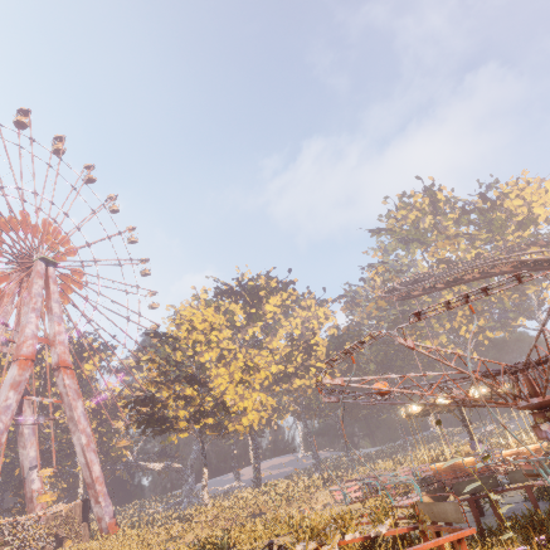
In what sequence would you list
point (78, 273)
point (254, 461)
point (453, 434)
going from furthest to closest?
point (453, 434) → point (254, 461) → point (78, 273)

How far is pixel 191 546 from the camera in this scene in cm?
1843

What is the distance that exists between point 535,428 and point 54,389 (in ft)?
222

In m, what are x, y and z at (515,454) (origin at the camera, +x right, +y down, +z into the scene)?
(13.93, 10.42, 24.55)

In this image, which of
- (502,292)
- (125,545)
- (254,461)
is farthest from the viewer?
(502,292)

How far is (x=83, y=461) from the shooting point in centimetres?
3690

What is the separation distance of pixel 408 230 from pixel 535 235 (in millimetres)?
17708

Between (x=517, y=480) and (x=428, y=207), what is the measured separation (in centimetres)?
6568

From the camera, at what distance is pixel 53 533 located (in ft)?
110

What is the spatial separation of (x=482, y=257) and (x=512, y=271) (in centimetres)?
3534

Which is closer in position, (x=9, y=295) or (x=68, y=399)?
(x=68, y=399)

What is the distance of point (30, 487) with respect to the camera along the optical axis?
38.6 meters

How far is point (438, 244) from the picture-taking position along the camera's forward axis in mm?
65523

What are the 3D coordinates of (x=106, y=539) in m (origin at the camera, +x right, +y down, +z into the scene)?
(-14.41, 22.39, 34.26)

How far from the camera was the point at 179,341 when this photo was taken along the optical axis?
3821cm

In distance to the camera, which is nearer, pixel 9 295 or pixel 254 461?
pixel 9 295

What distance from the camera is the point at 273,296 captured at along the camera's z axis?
60.5 metres

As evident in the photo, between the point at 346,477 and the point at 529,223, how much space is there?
41644mm

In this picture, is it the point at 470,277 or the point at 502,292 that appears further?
the point at 502,292

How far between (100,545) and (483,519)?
101 feet

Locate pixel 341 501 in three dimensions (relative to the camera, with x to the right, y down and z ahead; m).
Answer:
(6.22, 21.40, 39.28)

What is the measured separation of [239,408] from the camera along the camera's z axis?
38.7 metres

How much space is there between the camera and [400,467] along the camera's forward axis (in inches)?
1735
